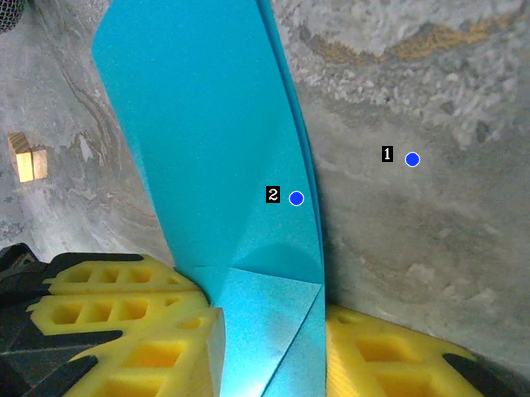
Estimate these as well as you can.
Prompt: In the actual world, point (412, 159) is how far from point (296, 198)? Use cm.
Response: 3.2

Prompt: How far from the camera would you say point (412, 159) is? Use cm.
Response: 6.2

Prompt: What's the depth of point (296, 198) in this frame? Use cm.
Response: 8.5

